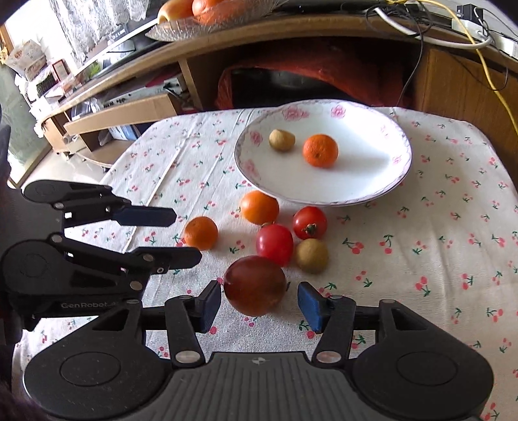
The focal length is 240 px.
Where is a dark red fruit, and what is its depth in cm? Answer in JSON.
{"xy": [255, 285], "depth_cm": 12.9}
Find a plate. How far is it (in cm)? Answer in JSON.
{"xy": [382, 191], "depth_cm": 17.1}
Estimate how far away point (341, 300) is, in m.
0.093
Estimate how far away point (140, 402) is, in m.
0.036
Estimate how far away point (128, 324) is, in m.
0.066
